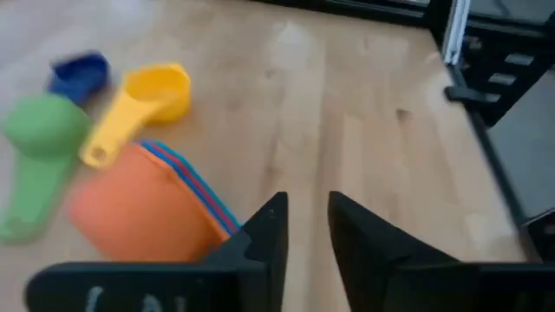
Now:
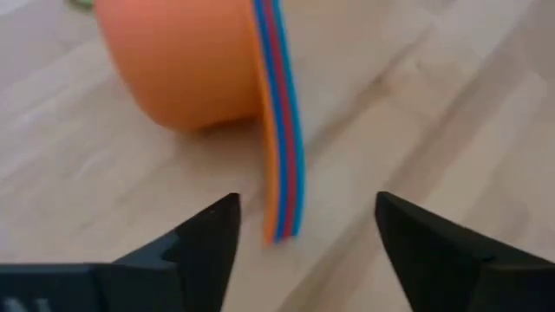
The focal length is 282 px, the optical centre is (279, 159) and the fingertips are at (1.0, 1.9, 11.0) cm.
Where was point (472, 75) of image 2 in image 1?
[318, 135]
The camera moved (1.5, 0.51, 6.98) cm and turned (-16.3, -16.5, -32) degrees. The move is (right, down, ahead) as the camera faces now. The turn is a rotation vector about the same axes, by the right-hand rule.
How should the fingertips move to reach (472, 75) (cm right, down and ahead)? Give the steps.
Same point in image 1: (318, 135)
Lens distortion: small, but the parallax is too slight for a reliable depth
Depth by eye ≈ 20.0 cm
Right of the camera ≈ 13.9 cm
Down from the camera ≈ -6.0 cm
Offset = (right, down, depth) − fingertips = (13.9, -6.0, 20.0) − (1.0, 1.9, 11.0) = (12.9, -7.9, 9.0) cm
Between the fingers? no
